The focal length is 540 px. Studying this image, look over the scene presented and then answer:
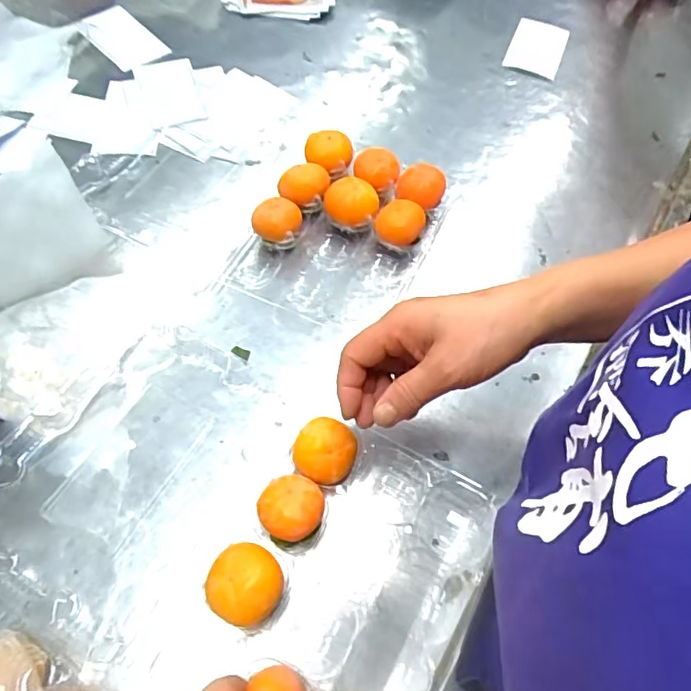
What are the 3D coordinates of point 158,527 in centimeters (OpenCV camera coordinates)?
(-13.9, 13.5, 39.8)

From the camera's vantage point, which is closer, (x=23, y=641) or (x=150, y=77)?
(x=23, y=641)

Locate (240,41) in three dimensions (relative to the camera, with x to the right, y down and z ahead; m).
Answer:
(-0.136, -0.393, 0.694)

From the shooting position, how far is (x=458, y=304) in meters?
0.331

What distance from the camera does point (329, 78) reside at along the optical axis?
2.196 ft

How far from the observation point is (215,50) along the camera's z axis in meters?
0.681

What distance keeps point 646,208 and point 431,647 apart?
492mm

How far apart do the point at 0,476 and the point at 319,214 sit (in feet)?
1.153

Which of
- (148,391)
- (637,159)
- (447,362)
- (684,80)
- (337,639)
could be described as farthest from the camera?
(684,80)

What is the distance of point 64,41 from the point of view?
654 millimetres

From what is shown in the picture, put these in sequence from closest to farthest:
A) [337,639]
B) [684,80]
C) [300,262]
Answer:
[337,639]
[300,262]
[684,80]

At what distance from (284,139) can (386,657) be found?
0.506 m

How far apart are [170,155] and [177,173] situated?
0.026 m

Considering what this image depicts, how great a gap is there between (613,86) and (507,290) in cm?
53.9

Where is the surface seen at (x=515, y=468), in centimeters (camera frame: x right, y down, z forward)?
(13.9, 10.0, 43.7)

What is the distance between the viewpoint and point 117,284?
507mm

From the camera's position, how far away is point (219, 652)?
1.181 ft

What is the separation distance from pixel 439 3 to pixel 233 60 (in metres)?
0.321

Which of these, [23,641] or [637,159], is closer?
[23,641]

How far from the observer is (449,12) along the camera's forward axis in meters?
0.758

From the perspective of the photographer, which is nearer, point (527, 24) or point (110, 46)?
point (110, 46)

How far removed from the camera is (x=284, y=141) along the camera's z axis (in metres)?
0.593

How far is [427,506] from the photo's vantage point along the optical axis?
414 millimetres
